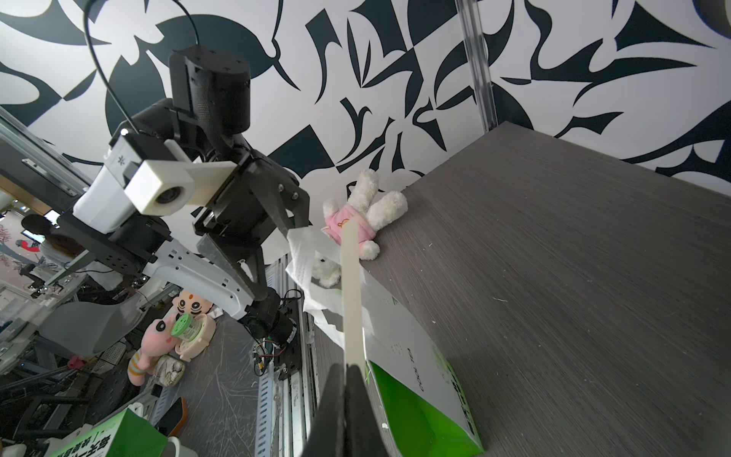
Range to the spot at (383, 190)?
About 857 millimetres
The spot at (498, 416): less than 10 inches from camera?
No
